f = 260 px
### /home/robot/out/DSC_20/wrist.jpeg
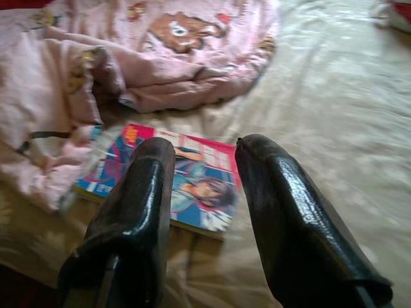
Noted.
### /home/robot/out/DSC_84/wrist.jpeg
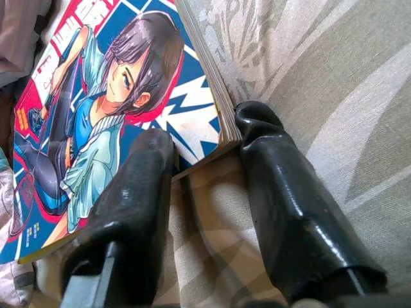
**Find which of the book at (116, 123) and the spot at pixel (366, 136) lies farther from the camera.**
book at (116, 123)

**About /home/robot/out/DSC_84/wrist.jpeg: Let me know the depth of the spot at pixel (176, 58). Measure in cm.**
10.8

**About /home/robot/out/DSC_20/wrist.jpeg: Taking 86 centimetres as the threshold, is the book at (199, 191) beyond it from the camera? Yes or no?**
no

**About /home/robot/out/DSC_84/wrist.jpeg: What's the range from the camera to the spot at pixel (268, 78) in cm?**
9.7

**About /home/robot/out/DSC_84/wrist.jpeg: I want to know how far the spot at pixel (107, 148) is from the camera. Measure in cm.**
13.2

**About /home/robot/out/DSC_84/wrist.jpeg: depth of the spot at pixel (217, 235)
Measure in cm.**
10.0

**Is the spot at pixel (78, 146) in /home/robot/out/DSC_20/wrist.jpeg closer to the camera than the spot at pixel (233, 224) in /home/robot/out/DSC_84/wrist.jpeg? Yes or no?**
no

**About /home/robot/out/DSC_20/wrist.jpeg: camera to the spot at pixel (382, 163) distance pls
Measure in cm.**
38.6

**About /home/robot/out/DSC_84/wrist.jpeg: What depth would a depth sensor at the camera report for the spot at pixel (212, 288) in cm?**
9.7

